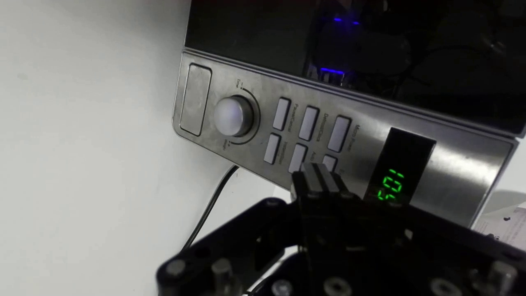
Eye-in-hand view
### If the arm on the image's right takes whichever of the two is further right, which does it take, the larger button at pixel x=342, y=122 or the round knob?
the larger button

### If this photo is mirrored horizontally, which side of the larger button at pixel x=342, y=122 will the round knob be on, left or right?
right

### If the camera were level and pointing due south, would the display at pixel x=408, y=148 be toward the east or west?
west

